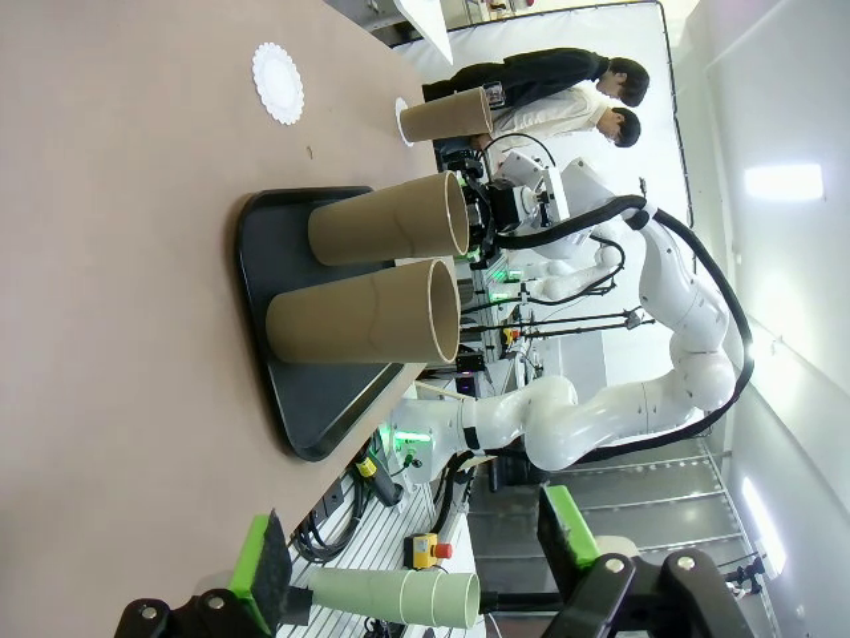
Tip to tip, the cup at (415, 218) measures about 6.6 inches.
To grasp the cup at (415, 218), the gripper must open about 2.8 inches.
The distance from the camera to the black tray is 19.2 inches.
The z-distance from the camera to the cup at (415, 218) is 17.8 inches.
